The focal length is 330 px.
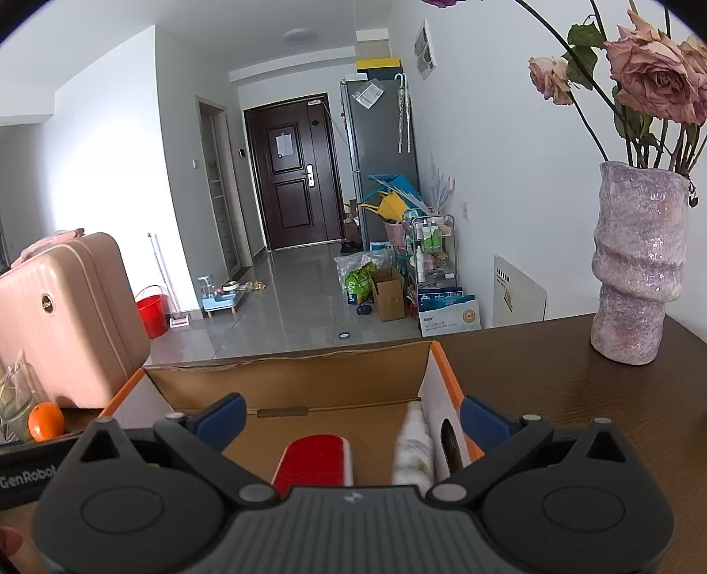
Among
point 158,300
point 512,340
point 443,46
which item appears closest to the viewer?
point 512,340

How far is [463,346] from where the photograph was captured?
1.350 feet

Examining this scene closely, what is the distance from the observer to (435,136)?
1.827m

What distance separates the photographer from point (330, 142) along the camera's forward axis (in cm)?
396.8

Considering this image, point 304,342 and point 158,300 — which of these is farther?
point 158,300

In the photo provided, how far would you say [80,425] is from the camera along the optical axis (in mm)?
328

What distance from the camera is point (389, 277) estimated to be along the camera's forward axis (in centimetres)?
228.9

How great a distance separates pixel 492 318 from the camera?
1356 mm

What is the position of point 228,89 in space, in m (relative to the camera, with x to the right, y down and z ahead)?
(-1.625, -2.954, 3.245)

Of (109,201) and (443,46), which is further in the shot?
(109,201)

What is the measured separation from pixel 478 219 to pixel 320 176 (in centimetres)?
330.9

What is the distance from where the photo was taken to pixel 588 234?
2.071ft

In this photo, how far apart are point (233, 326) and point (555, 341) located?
95.13 inches

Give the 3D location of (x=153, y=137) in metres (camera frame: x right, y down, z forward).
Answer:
(-1.585, -1.437, 1.940)

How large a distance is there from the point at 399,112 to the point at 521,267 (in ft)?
6.632

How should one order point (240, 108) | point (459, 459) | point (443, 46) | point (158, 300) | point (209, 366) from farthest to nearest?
point (240, 108)
point (158, 300)
point (443, 46)
point (209, 366)
point (459, 459)

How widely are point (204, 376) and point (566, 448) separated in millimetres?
333

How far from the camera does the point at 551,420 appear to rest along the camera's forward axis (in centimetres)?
26.8

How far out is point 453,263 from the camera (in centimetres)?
183.7

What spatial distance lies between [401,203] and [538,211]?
147.7 cm

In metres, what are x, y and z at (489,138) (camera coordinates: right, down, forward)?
(0.535, -0.718, 1.085)

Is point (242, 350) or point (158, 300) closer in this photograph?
point (242, 350)

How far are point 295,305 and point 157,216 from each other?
1395 mm
